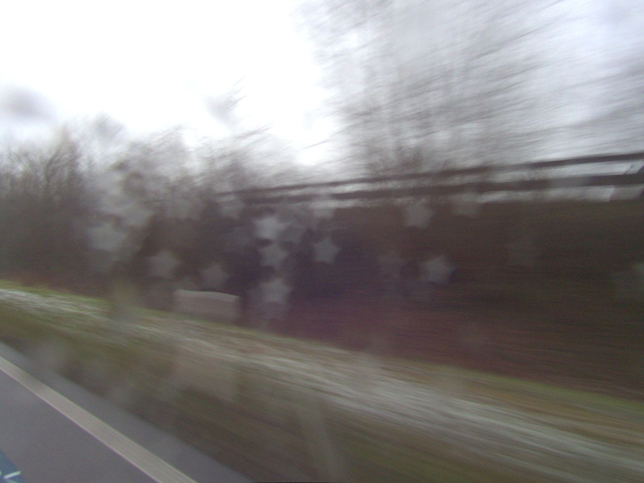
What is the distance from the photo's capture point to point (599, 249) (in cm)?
790

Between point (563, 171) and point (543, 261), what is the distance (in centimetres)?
149

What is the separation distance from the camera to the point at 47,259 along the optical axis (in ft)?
74.0

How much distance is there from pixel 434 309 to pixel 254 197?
6.20 m

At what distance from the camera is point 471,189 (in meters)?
7.74

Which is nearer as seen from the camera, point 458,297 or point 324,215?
point 458,297

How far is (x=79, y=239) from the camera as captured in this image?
20225mm

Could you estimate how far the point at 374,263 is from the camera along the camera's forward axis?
1022cm

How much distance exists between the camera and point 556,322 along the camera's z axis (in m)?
7.12

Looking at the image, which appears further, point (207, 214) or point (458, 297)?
point (207, 214)

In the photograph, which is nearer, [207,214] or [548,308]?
[548,308]

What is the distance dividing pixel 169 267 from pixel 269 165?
5.24m

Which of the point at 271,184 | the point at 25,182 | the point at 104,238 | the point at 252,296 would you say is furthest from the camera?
the point at 25,182

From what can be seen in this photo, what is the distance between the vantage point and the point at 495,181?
8473mm

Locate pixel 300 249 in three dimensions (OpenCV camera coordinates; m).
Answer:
(-0.60, 0.21, 10.82)

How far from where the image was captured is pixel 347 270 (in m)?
10.4

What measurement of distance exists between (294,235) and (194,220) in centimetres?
361

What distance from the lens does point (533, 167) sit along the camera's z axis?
22.4ft

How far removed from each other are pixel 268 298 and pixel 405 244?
178 inches

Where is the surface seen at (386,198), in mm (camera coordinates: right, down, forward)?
(1447, -942, 9218)

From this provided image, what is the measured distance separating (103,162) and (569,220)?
68.0ft

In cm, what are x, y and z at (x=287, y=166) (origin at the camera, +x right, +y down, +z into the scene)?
(-105, -218, 1199)

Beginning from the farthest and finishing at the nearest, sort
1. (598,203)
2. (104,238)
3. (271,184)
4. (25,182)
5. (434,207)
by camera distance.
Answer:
(25,182) > (104,238) > (271,184) > (434,207) > (598,203)
